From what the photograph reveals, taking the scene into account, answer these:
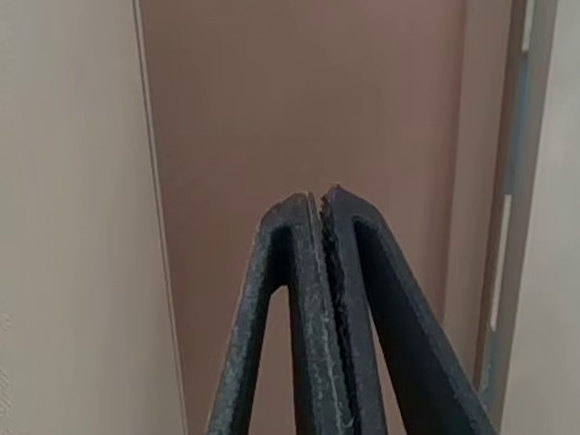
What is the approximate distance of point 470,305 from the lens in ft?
2.282

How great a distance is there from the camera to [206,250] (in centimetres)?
66.0

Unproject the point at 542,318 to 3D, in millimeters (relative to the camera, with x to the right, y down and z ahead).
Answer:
(213, 86, 683)

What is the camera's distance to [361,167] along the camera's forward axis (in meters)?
0.646

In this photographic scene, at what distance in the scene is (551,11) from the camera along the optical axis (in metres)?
0.571

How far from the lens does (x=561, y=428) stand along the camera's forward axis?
740 millimetres

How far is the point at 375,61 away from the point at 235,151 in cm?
12.7

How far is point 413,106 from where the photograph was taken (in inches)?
24.69

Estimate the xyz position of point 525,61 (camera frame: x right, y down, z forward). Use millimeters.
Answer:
(170, -113, 595)

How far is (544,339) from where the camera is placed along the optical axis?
0.692 metres

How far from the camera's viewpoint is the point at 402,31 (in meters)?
0.600

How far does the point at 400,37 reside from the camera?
602 millimetres

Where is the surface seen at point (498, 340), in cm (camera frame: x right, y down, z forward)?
(18.0, 10.7, 69.6)
